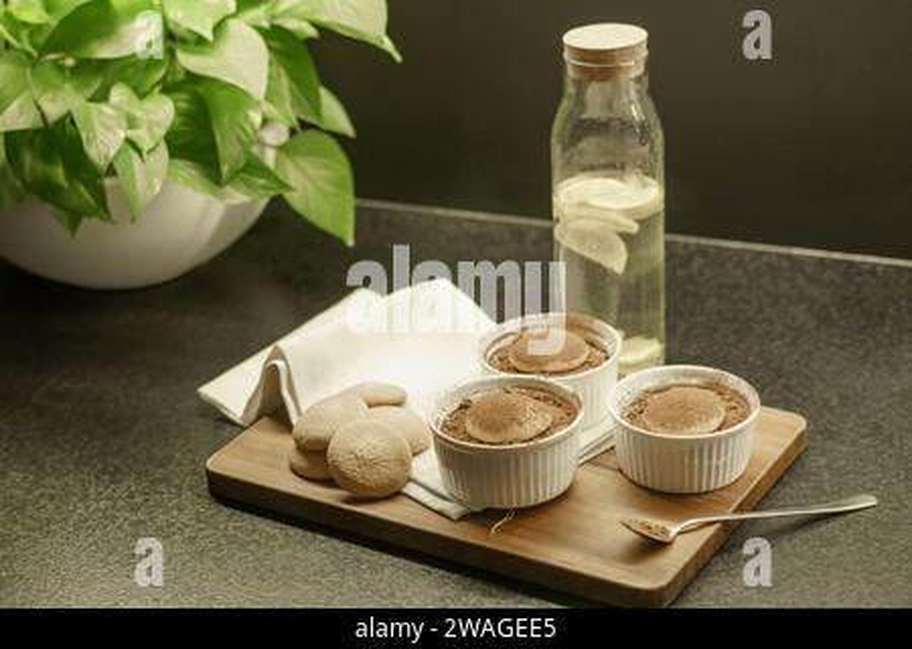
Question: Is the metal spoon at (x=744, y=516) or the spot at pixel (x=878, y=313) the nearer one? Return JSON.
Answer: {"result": "metal spoon at (x=744, y=516)"}

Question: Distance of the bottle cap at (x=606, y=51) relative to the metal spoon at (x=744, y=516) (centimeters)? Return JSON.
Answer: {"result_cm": 31.6}

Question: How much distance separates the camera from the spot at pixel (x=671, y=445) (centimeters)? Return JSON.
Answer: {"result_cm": 158.0}

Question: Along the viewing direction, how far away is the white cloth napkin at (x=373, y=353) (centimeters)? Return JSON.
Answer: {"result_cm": 177.6}

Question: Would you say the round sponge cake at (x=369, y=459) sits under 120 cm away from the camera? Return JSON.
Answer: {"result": false}

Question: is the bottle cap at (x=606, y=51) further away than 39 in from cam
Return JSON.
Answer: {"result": true}

